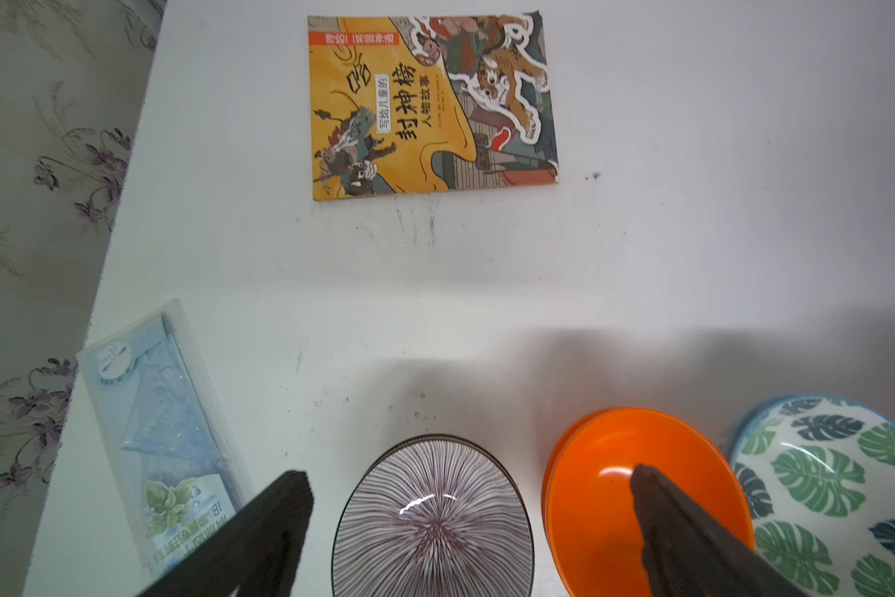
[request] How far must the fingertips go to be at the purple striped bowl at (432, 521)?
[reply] 7 inches away.
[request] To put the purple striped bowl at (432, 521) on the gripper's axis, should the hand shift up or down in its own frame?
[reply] Go down.
